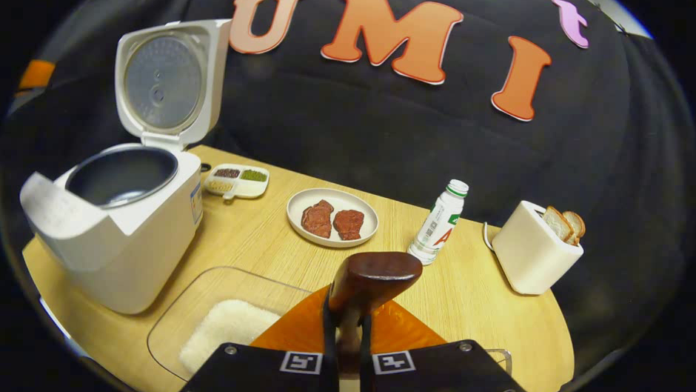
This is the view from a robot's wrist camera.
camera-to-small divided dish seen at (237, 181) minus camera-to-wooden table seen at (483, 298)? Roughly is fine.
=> The gap is 21 cm.
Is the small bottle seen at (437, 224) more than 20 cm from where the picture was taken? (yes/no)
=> Yes.
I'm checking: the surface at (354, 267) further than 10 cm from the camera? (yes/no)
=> No.
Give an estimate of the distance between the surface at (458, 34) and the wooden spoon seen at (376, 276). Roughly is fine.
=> Roughly 75 cm in a straight line.
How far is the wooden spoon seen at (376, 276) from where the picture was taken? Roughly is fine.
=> About 8 cm.
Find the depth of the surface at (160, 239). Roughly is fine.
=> That's 22 cm.
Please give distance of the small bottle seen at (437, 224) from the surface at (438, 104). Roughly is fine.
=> I'd say 41 cm.
